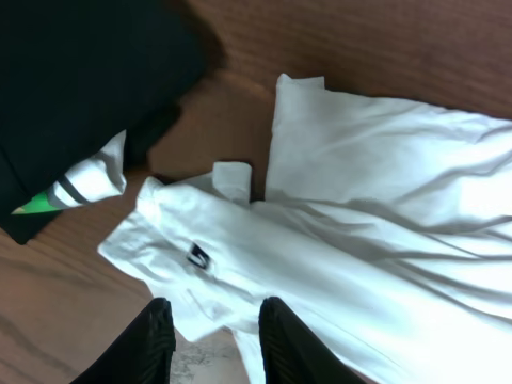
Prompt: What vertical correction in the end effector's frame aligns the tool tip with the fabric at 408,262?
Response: down by 80 millimetres

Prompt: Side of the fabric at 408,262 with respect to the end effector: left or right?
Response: right

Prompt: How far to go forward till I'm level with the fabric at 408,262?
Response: 127 millimetres

